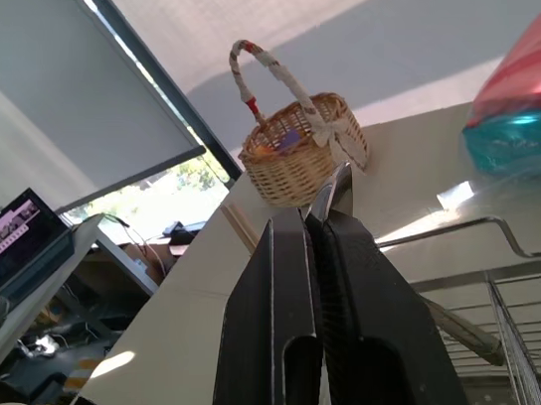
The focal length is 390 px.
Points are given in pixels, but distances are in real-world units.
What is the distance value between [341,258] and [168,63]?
3.701 ft

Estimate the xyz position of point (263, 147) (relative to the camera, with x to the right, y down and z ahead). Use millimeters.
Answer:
(-13, -101, 717)

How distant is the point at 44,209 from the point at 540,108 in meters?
1.409

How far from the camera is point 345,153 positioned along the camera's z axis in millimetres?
612

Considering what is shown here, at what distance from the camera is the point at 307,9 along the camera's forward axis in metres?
0.833

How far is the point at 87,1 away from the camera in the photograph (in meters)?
0.986

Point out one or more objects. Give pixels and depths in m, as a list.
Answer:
- wicker basket [297,157]: 0.591 m

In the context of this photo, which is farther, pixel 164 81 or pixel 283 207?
pixel 164 81

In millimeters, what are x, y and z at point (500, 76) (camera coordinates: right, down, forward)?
(258, -141, 446)

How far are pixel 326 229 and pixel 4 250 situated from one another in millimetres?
1573

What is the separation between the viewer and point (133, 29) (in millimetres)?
1039

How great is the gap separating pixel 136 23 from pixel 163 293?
2.445 ft

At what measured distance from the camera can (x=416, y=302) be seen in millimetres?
65

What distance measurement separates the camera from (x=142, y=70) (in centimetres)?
109.5

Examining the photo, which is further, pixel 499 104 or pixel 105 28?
pixel 105 28

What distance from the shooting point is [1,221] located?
130.3cm

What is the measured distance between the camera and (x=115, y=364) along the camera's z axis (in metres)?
0.616

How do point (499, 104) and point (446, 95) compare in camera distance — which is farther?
point (446, 95)
